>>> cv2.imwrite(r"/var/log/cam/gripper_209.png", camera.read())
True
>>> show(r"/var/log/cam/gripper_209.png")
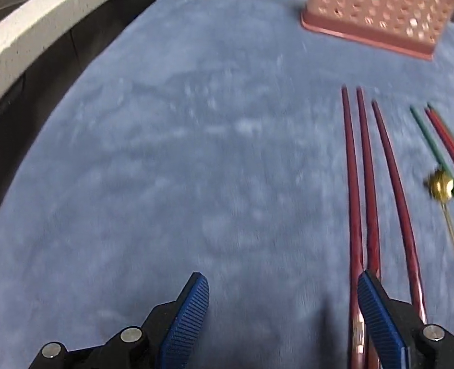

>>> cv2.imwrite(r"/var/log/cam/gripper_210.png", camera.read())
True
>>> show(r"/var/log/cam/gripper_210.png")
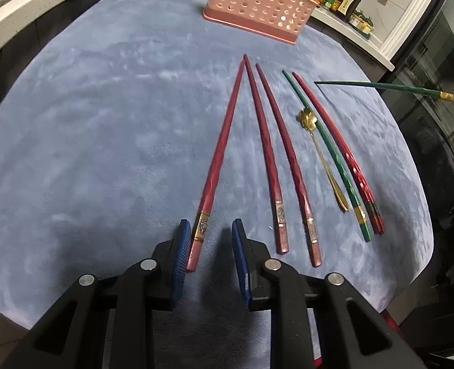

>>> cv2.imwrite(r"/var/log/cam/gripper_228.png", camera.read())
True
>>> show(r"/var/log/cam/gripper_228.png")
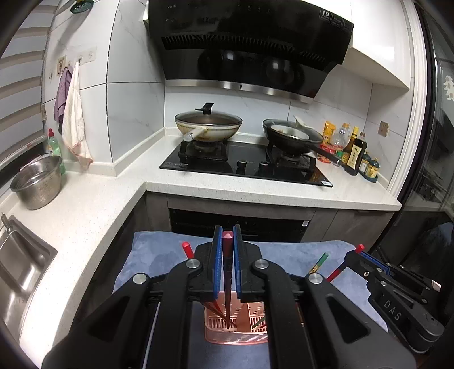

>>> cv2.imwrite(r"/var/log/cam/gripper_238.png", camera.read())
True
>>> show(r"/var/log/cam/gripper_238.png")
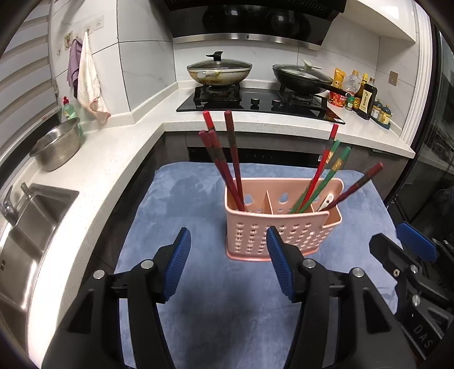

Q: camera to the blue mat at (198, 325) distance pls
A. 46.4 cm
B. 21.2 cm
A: B. 21.2 cm
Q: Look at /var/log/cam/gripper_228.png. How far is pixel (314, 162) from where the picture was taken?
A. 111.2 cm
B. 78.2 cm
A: B. 78.2 cm
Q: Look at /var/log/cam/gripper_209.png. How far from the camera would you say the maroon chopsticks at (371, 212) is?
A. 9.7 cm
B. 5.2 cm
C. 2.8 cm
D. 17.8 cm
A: D. 17.8 cm
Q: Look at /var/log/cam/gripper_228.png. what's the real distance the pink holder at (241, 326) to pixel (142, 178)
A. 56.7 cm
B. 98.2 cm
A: A. 56.7 cm
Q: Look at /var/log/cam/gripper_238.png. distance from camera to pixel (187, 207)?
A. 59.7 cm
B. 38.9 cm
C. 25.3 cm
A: B. 38.9 cm
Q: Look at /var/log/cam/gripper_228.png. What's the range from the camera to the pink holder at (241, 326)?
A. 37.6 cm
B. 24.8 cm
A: B. 24.8 cm
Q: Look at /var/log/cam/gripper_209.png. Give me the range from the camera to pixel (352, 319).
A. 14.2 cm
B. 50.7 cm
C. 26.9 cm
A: A. 14.2 cm
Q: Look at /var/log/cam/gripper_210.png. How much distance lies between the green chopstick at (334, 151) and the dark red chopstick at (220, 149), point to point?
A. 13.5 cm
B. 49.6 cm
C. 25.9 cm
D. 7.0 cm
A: A. 13.5 cm
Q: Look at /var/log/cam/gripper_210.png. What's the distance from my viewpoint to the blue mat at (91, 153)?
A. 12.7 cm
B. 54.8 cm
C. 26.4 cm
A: A. 12.7 cm
